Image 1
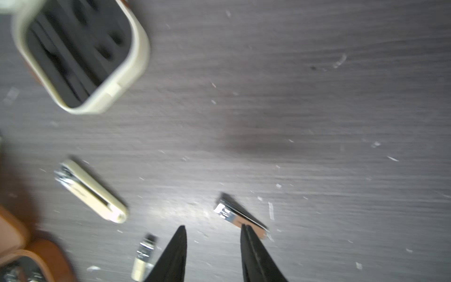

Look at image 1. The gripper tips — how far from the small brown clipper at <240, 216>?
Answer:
approx 7.1 centimeters
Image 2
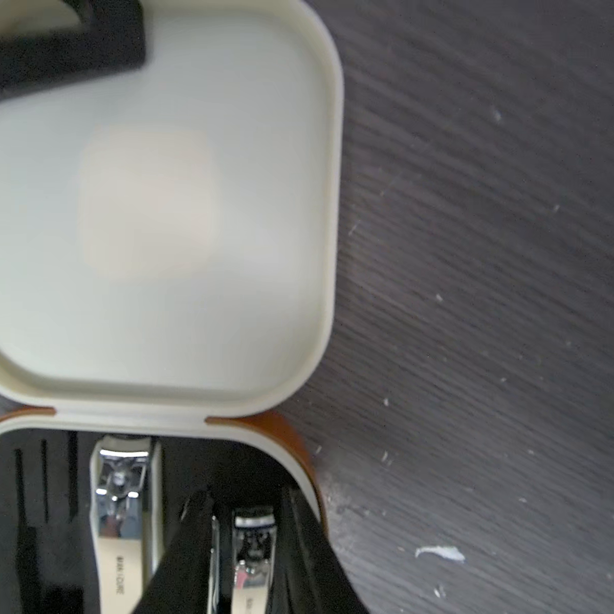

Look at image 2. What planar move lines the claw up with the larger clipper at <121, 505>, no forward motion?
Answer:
I'd say 4.0 centimeters to the left and 0.1 centimeters down.
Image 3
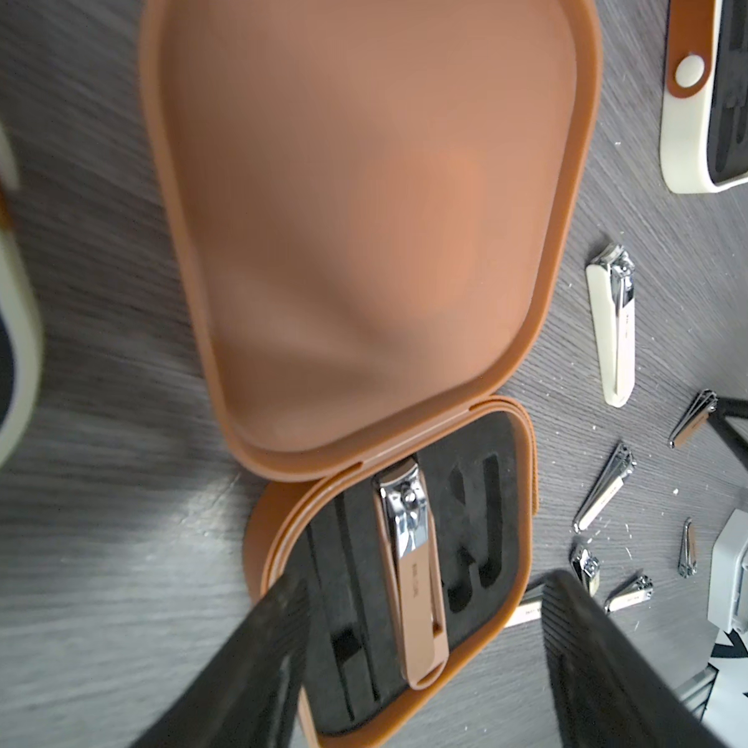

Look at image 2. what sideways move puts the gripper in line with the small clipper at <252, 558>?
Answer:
About 0.2 centimeters to the left.
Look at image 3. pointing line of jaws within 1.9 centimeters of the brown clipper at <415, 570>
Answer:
no
